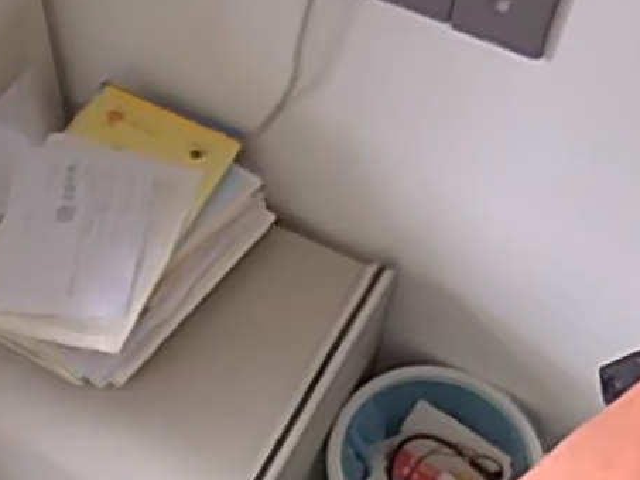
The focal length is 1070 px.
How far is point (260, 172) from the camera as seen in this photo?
123.6cm

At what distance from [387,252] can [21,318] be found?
17.41 inches

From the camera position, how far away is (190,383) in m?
1.12

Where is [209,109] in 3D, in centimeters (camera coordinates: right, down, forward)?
(-12.5, -14.7, 121.3)

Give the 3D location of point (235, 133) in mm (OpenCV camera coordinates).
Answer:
(-97, -120, 1218)

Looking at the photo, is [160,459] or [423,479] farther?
[423,479]

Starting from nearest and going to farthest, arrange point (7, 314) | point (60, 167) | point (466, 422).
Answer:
1. point (7, 314)
2. point (60, 167)
3. point (466, 422)

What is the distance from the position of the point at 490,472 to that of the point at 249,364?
40.8cm

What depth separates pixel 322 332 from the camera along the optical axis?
1189mm

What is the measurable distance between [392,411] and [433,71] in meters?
0.53

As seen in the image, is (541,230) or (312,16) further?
(541,230)

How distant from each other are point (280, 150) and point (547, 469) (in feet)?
2.80

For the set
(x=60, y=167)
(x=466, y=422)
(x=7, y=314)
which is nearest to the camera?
(x=7, y=314)

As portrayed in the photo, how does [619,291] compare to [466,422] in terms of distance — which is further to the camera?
[466,422]

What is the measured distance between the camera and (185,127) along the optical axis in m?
1.19

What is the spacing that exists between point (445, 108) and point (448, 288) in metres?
0.25

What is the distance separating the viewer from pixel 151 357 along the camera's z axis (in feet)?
3.64

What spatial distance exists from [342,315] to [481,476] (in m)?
0.34

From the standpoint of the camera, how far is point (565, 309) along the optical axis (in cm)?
121.1

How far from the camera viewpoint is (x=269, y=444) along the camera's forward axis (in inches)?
44.47

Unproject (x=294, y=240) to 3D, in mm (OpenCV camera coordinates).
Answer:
(-30, 1, 1255)

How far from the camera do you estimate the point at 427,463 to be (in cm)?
142.0

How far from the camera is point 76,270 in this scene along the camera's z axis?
42.56 inches
